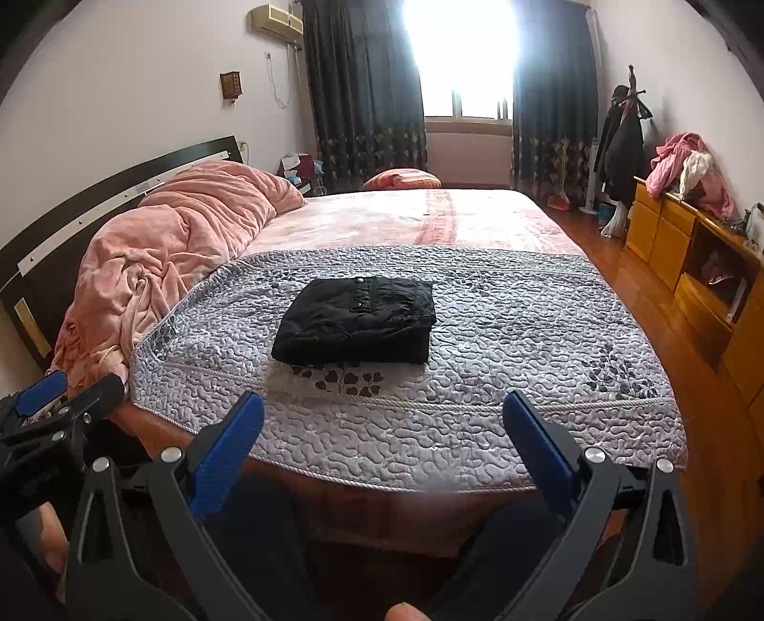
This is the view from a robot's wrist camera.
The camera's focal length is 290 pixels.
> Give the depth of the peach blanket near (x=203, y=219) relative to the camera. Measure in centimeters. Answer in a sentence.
From where the picture was taken, the peach blanket near (x=203, y=219) is about 92.8 cm away.
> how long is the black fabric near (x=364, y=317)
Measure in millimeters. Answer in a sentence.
End to end, the black fabric near (x=364, y=317) spans about 330 mm.
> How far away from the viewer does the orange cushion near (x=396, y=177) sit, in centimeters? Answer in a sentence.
The orange cushion near (x=396, y=177) has a depth from the camera of 202.9 cm.
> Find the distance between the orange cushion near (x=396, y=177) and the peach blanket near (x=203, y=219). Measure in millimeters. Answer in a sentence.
The peach blanket near (x=203, y=219) lies at a distance from the orange cushion near (x=396, y=177) of about 1500 mm.
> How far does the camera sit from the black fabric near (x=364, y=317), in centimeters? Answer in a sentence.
The estimated depth of the black fabric near (x=364, y=317) from the camera is 57.8 cm.
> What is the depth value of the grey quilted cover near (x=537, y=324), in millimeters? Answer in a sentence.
The grey quilted cover near (x=537, y=324) sits 621 mm from the camera.
